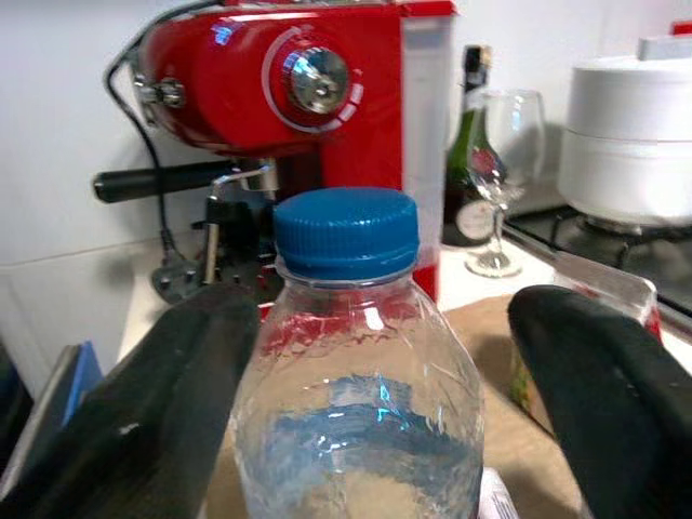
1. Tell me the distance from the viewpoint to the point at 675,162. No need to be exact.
17 inches
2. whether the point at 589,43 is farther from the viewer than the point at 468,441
yep
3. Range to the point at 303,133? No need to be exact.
13 inches
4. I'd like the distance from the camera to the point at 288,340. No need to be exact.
4 inches
